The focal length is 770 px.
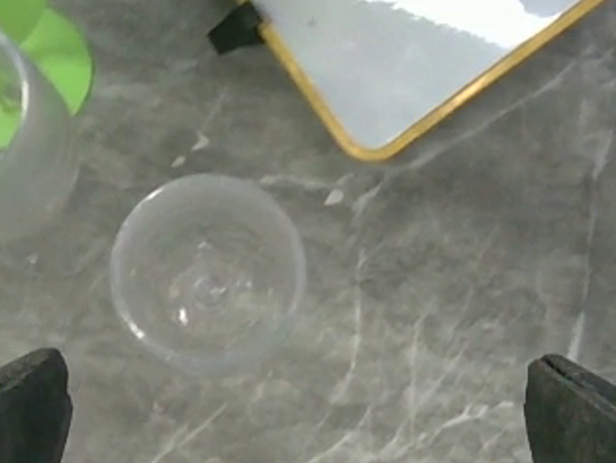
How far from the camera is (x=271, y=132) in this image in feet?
1.392

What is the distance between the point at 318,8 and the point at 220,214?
181 millimetres

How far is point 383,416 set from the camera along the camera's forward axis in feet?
1.337

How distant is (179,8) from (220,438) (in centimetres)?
23.2

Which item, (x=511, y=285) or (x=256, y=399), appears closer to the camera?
(x=256, y=399)

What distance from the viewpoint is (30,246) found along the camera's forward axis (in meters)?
0.399

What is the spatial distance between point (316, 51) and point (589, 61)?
0.171 metres

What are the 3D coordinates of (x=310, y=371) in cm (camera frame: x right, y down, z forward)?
(0.2, 7.5, 40.6)

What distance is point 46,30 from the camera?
16.33 inches

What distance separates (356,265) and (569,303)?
0.124 m

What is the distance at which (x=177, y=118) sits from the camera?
16.49 inches

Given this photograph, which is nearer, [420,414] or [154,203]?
[154,203]

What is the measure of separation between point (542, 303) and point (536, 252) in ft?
0.095

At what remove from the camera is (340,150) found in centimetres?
42.7

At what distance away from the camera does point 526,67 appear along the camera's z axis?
449 millimetres

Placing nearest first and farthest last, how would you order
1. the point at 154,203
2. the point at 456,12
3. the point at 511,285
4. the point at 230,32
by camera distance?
the point at 154,203, the point at 456,12, the point at 230,32, the point at 511,285

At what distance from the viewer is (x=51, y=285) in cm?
39.7

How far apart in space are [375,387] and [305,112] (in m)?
0.154

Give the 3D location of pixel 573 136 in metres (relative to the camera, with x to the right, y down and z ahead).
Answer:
(0.154, -0.055, 0.446)

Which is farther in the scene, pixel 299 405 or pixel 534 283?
pixel 534 283

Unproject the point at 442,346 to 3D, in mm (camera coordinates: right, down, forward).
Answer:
(73, 63, 417)

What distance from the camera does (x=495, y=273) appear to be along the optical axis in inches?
16.83

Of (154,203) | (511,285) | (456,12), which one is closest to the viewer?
(154,203)
